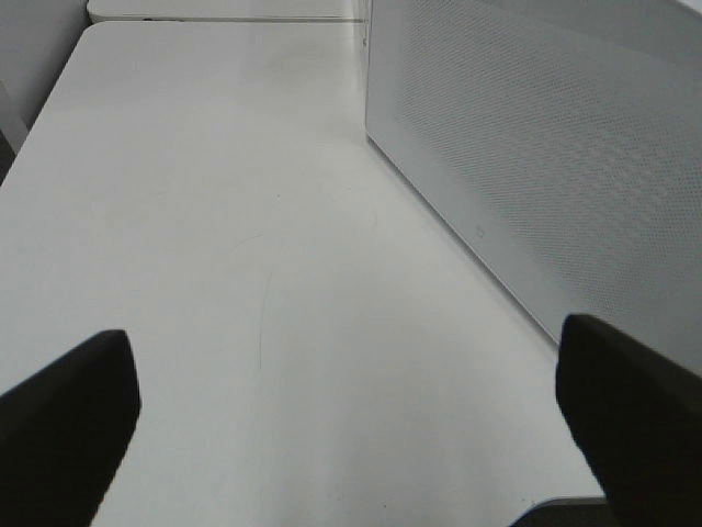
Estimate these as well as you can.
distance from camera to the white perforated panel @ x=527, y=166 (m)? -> About 0.355 meters from the camera.
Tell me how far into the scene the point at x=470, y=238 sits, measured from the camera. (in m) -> The depth is 0.451 meters.
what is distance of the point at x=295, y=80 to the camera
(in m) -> Roughly 0.621 meters.
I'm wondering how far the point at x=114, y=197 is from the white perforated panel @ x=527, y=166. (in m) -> Around 0.358 meters.
